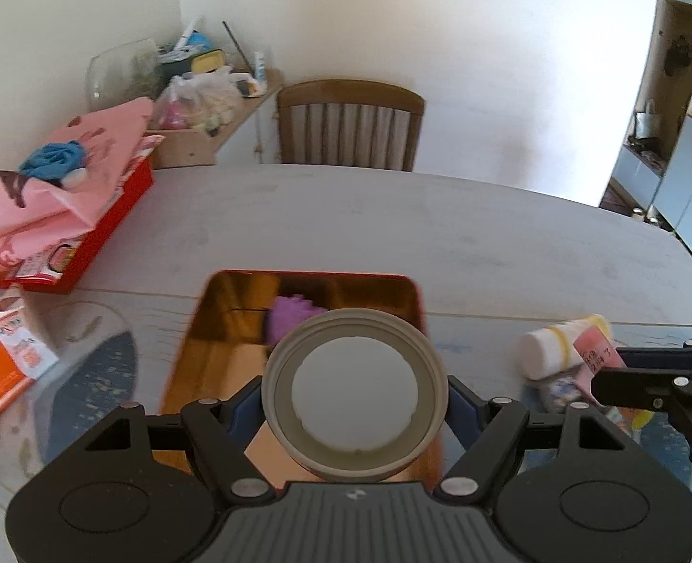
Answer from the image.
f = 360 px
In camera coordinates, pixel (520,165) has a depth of 1157 millimetres.
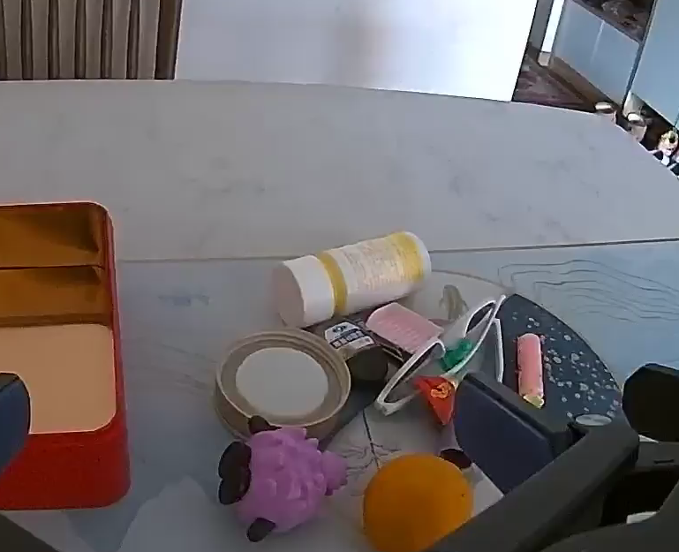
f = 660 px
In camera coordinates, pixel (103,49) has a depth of 1165 millimetres.
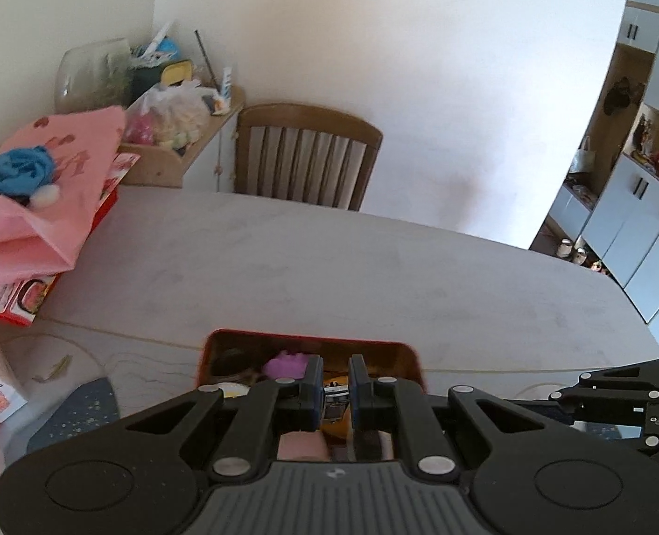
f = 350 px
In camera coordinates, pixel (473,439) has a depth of 70 millimetres.
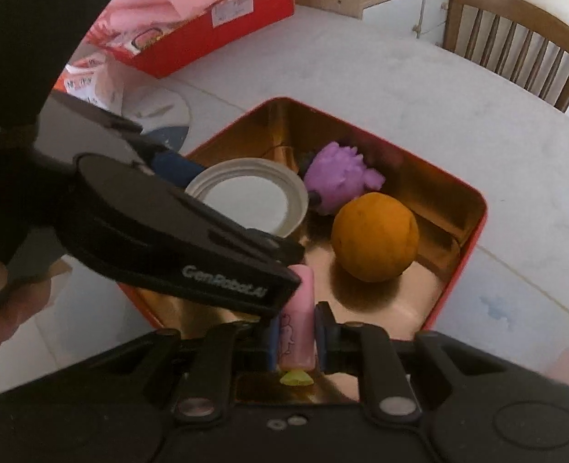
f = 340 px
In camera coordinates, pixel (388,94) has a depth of 354 millimetres.
